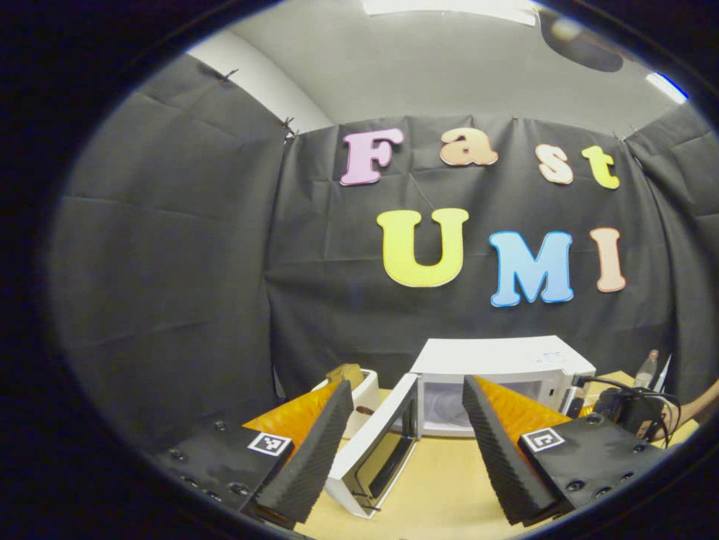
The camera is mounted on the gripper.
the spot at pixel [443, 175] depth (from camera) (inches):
35.0
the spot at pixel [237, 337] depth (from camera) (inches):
31.6
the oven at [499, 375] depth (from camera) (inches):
15.4
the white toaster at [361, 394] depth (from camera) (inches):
22.0
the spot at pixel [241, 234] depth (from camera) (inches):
34.8
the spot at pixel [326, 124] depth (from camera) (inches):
98.6
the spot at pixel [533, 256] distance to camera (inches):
29.2
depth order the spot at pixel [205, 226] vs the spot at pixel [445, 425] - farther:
spot at pixel [205, 226]
